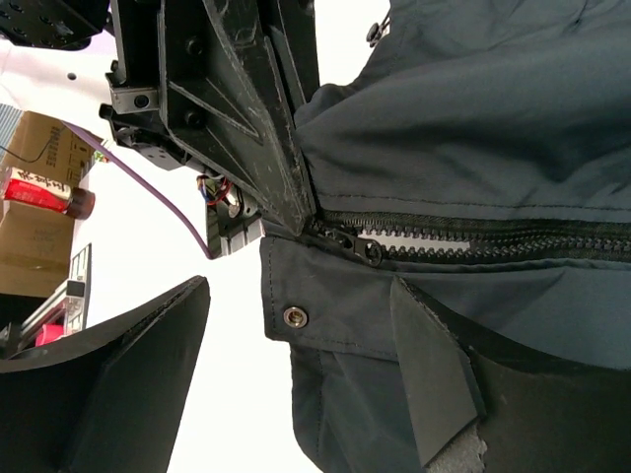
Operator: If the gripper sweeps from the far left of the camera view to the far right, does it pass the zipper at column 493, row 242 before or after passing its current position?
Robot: after
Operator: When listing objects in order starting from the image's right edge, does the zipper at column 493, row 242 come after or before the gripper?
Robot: before
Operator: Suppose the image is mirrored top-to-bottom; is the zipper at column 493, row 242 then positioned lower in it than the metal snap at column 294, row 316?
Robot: yes
